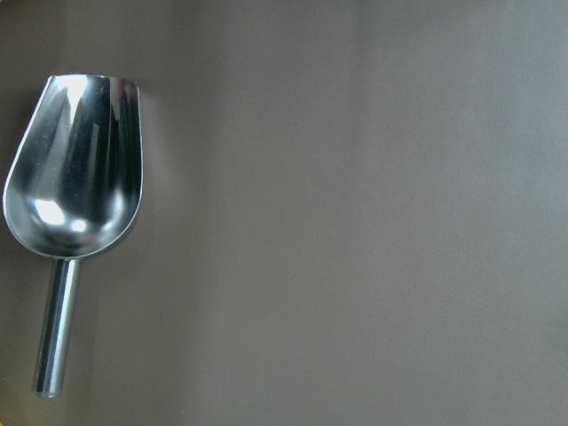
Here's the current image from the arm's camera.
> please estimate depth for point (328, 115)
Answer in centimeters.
Estimated at 34.0 centimeters.
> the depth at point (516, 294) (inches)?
Roughly 13.6 inches.
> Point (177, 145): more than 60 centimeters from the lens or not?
no
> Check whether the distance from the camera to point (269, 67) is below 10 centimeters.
no
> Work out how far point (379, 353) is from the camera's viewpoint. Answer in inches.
I'd say 13.5 inches.
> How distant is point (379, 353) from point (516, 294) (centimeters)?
Approximately 12.6 centimeters.
